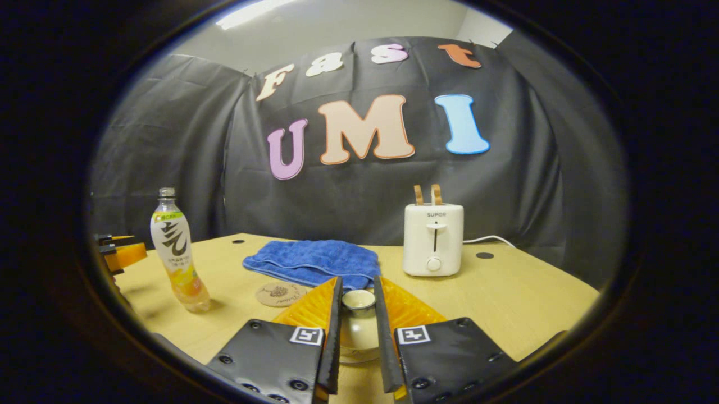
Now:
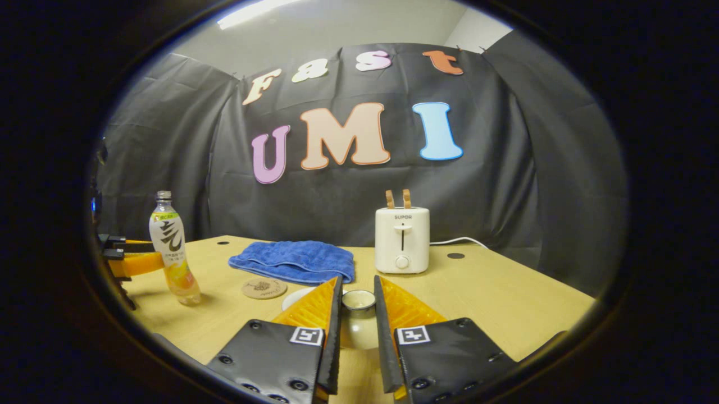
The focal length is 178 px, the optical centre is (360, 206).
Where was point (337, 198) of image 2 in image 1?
[360, 195]
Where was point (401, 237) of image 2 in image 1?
[434, 236]
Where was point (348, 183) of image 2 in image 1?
[371, 179]
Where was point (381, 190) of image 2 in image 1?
[409, 185]
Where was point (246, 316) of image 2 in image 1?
hidden
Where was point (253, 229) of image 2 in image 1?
[270, 227]
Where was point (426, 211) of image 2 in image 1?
[459, 208]
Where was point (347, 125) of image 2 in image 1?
[368, 118]
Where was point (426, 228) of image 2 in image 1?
[460, 226]
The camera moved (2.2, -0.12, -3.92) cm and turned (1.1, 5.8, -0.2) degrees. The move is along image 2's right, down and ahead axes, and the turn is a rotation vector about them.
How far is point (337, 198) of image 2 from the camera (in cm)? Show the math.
Match in image 1: (360, 195)
Lens distortion: small
With the camera's turn undone = (360, 195) rotated by (-1.1, -5.8, 0.2) degrees = (342, 198)
Parallax in x = 342 - 337 = 5 px, too small to triangulate
Depth by eye: about 73.1 cm
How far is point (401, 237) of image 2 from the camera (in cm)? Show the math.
Match in image 1: (434, 236)
Lens distortion: too large to triangulate
Depth by eye: about 39.3 cm
